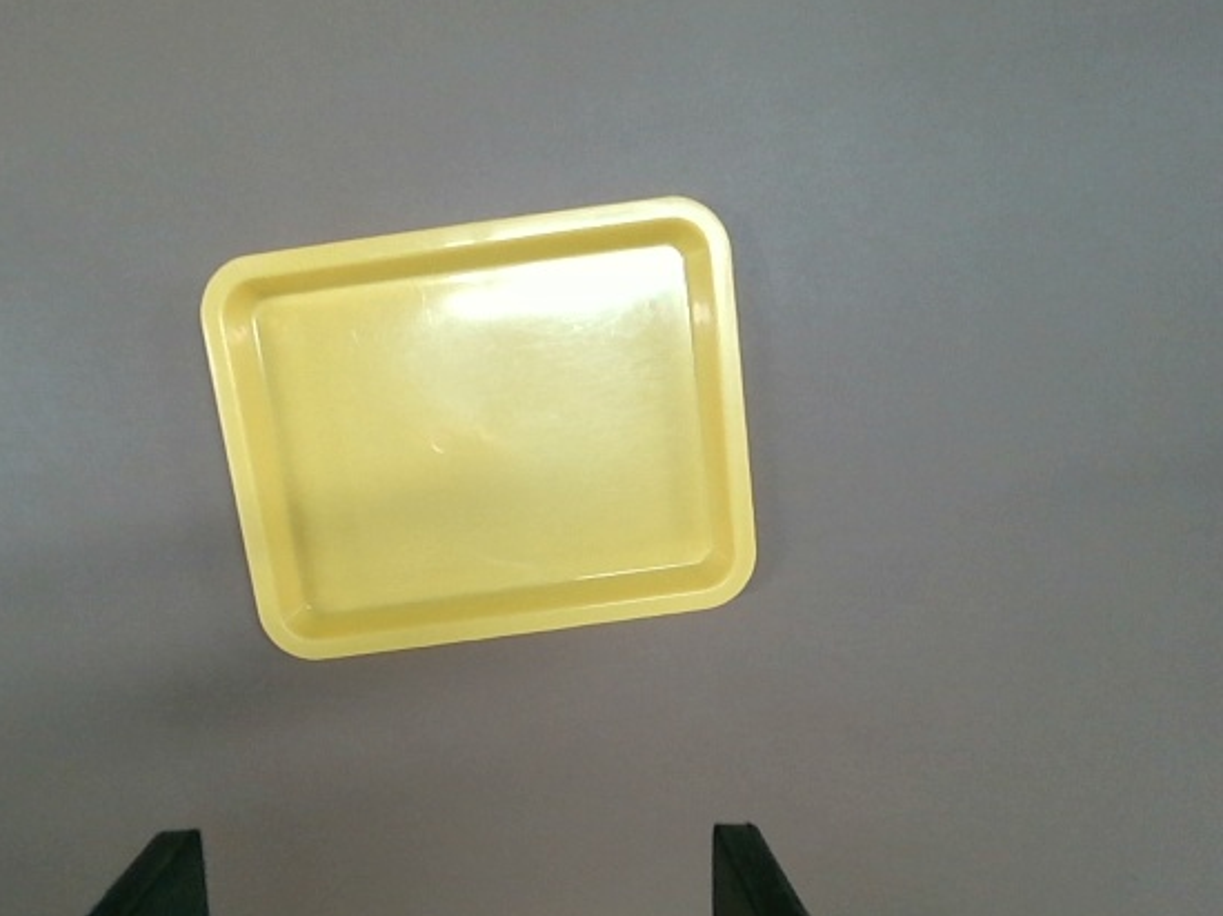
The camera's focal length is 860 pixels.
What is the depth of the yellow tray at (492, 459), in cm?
55.5
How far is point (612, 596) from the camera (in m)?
0.58
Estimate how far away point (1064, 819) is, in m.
0.63
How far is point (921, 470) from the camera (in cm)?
58.1
